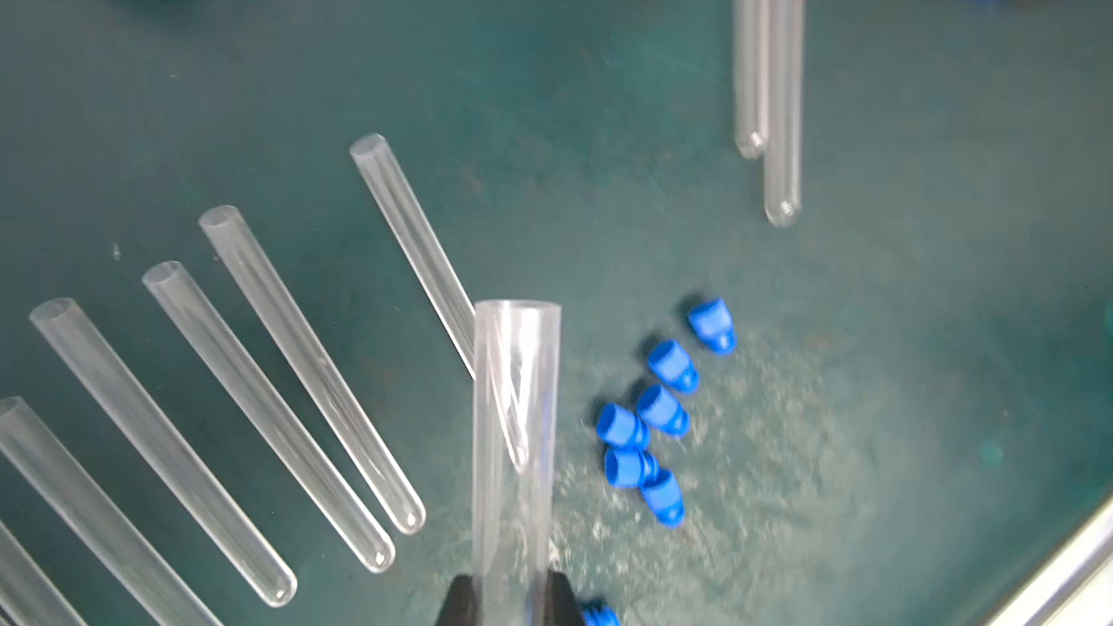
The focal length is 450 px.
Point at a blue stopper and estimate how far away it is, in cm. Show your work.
Position in the image: (659, 408)
Edges: (643, 394), (686, 432)
Apparent size = √((686 − 643)² + (432 − 394)²) = 57 px
Physical size ≈ 2.4 cm
Distance from the camera = focal length × physical size / apparent size = 450 × 2.4 / 57 = 18.9 cm
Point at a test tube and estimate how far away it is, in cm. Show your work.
Position in the image: (59, 318)
Edges: (46, 302), (288, 601)
Apparent size = √((288 − 46)² + (601 − 302)²) = 385 px
Physical size ≈ 15.5 cm
Distance from the camera = focal length × physical size / apparent size = 450 × 15.5 / 385 = 18.1 cm
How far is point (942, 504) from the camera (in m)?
0.208
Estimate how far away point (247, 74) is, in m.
0.192
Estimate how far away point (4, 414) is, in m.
0.187
